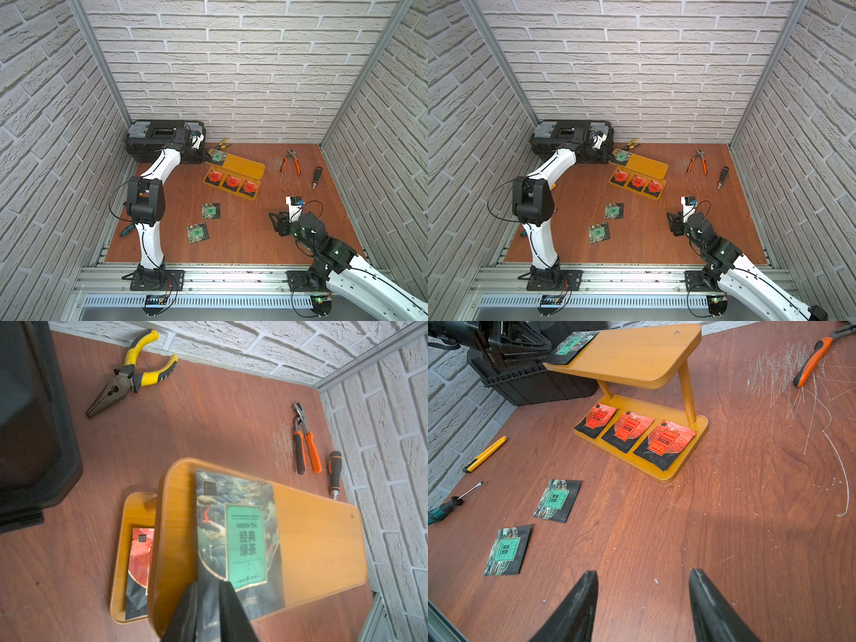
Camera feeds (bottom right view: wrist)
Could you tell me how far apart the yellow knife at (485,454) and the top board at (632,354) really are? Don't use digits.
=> Fifty-seven centimetres
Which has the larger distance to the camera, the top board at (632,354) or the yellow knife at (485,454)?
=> The yellow knife
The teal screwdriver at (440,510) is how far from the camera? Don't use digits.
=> Forty-six centimetres
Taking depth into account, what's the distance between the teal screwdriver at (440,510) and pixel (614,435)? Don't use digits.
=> Forty-eight centimetres
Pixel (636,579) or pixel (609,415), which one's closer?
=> Pixel (636,579)
